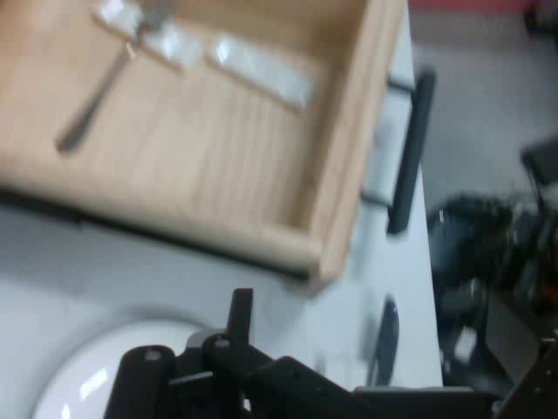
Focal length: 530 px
Q1. Measure the straight-line distance from the plate at pixel (105,366) to the fork at pixel (95,106). Use cm. Reply in plain English.
A1. 23.9cm or so.

Q2. Tell me how far into the scene the point at (408,126) sits, measured from the camera. Use cm. Reply in plain English.
A2. Depth: 51.6cm.

Q3. The drawer at pixel (217,156) vs the plate at pixel (105,366): how much deeper into the scene is the first (cm)? Reply in plain English.
A3. It's 8.8cm farther away.

Q4. How much distance lies between the point at (327,200) and the drawer at pixel (217,156), point to point (cm)? Reply in plain English.
A4. Around 15.5cm.

Q5. Which has the larger depth value, the point at (512,283) or the fork at pixel (95,106)? Reply in plain English.
A5. The point at (512,283) sits farther back.

Q6. Is the point at (327,200) more than 55cm from where the picture was taken? Answer yes or no.
A6. no

Q7. Depth comparison between the point at (67,22) and the point at (103,215): which is farther? Reply in plain English.
A7. My answer is the point at (67,22).

Q8. Find the real distance, not the image one, between the point at (67,22) and the point at (259,34). Use cm. Reply in plain English.
A8. Around 19.3cm.

